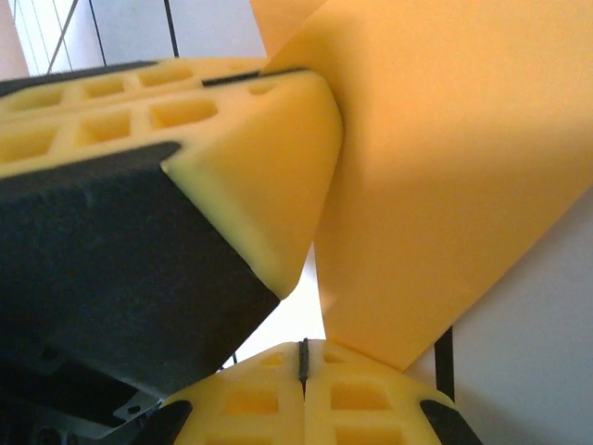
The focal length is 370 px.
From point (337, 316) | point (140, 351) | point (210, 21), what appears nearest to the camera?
point (140, 351)

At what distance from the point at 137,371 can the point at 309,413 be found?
0.099 feet

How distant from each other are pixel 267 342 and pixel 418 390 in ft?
0.246

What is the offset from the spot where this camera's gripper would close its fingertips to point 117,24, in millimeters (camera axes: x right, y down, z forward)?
(-87, -131, 80)

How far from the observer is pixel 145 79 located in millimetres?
68

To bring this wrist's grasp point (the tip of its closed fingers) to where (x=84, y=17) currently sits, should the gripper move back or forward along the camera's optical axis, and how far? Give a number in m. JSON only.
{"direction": "forward", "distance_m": 0.119}

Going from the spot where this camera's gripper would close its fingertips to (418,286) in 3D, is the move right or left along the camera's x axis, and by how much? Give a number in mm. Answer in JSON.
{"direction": "right", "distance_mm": 21}

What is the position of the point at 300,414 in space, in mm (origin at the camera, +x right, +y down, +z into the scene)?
(1, 31, 59)

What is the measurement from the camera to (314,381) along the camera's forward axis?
2.72 inches

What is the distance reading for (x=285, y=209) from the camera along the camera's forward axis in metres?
0.060

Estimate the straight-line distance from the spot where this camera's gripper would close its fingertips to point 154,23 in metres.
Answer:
0.133

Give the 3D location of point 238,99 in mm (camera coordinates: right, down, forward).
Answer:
(-9, -20, 57)

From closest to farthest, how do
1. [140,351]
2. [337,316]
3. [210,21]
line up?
[140,351] → [337,316] → [210,21]

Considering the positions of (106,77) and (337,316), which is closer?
(106,77)

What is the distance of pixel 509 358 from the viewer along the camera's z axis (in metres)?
0.061

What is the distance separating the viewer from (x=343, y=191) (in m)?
0.076

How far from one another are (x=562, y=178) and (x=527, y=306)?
0.068ft

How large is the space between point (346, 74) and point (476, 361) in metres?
0.057

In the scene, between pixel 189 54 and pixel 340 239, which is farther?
pixel 189 54

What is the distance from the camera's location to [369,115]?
0.216ft

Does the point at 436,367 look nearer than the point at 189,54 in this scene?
Yes

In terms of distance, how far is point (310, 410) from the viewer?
0.198ft

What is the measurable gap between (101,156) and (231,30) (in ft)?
0.240

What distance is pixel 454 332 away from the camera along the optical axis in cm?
6.9

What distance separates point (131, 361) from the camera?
0.199 ft

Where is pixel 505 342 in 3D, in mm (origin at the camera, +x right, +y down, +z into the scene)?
(35, 20, 61)

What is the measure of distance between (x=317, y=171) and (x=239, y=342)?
0.035 meters
